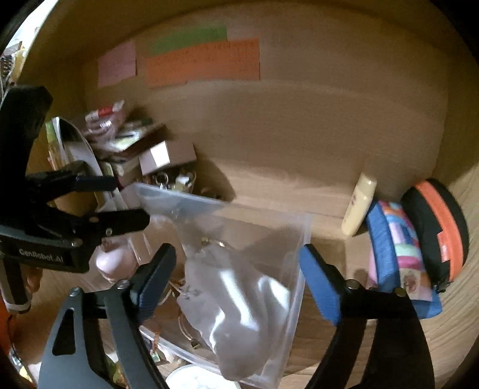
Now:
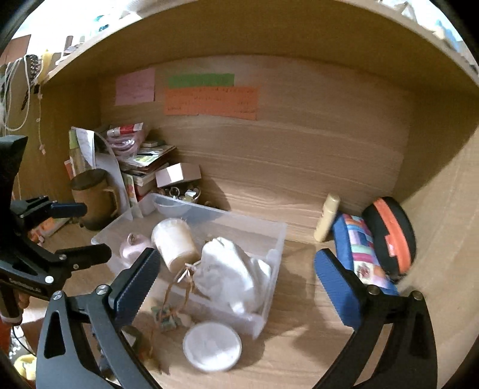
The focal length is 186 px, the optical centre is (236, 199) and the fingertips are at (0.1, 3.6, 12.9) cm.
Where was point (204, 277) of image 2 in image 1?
[191, 304]
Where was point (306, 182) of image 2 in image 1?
[330, 158]
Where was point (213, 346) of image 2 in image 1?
out of view
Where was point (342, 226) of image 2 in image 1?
[379, 217]
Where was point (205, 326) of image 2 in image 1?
[194, 371]
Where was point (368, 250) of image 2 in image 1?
[414, 252]
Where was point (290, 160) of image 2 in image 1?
[306, 130]
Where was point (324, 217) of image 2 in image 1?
[356, 204]
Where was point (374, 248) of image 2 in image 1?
[420, 248]
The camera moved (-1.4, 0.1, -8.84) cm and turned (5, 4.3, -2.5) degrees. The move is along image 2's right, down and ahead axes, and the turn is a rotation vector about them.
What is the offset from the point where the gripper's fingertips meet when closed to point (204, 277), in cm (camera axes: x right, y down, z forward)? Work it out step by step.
In image 1: (191, 304)
Lens distortion: too large to triangulate
Depth by eye ≈ 21.1 cm
Right of the camera ≈ -3.9 cm
Down from the camera ≈ 9.5 cm
From the fingertips = (right, down, depth) - fingertips = (-3.9, 9.5, 21.1) - (0.1, 3.6, 12.9) = (-4.0, 5.9, 8.2) cm
Between the fingers? no
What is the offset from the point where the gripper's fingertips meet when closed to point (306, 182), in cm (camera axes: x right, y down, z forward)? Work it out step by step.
In image 1: (330, 158)
Lens distortion: too large to triangulate
Depth by eye ≈ 35.0 cm
Right of the camera ≈ 13.9 cm
Down from the camera ≈ -3.3 cm
From the fingertips = (right, down, depth) - fingertips = (13.9, -3.3, 35.0) - (0.1, 3.6, 12.9) = (13.8, -6.9, 22.1) cm
Between the fingers? no
